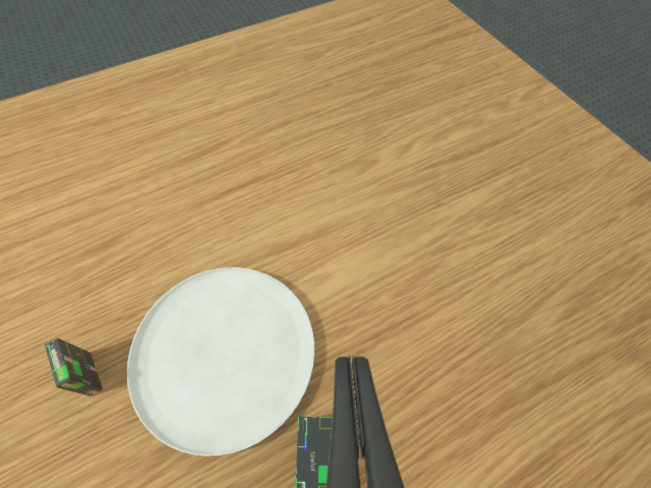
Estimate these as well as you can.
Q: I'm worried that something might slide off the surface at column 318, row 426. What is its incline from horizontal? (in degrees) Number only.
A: 0
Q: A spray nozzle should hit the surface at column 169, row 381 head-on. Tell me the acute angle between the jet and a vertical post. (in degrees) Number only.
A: 0
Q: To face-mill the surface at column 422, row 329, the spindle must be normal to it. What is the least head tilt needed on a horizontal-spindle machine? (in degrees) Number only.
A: 90
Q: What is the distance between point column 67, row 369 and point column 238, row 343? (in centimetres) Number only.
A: 15.7
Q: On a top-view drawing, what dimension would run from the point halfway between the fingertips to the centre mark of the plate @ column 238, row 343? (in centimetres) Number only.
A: 13.2
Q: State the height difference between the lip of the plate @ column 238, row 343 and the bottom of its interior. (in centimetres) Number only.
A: 1.1
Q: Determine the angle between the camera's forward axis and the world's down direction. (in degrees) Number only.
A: 29
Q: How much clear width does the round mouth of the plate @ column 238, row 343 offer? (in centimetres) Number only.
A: 19.3
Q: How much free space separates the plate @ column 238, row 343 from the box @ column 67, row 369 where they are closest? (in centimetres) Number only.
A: 3.0
